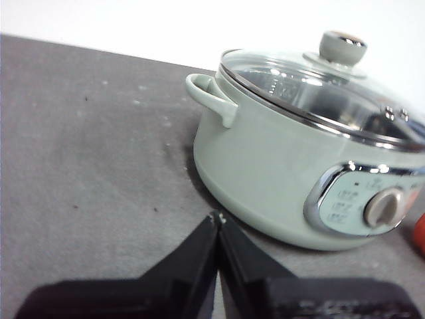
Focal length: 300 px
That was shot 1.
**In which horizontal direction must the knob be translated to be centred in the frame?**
Left.

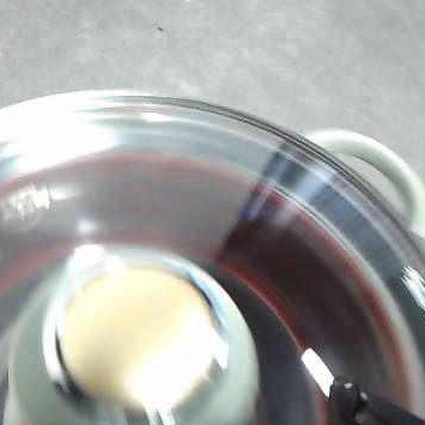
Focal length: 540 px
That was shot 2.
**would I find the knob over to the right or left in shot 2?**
Left.

